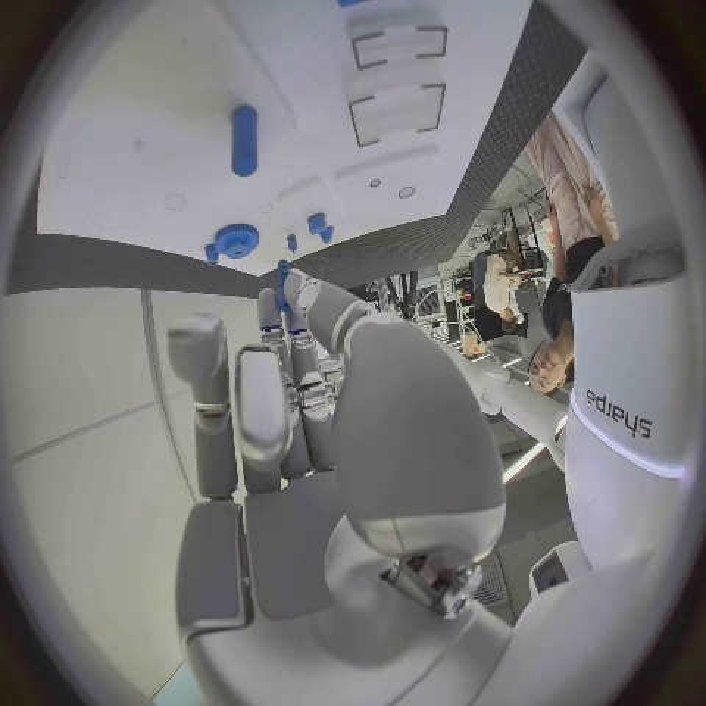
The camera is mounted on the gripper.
The surface at (x=327, y=249) and the surface at (x=272, y=244) are 11 cm apart.
The straight-line distance between the surface at (x=312, y=265) and the surface at (x=244, y=308) is 93 cm.
Going straight from the surface at (x=283, y=215) to the surface at (x=240, y=316) covers 107 cm.
In camera coordinates, the surface at (x=240, y=318) has a depth of 111 cm.
By my estimate, the surface at (x=312, y=265) is 41 cm from the camera.
Seen from the camera, the surface at (x=272, y=244) lies at a depth of 28 cm.
The distance between the lens and the surface at (x=327, y=249) is 36 cm.
Looking at the surface at (x=283, y=215) and the surface at (x=244, y=308), what sits nearer the lens is the surface at (x=283, y=215).
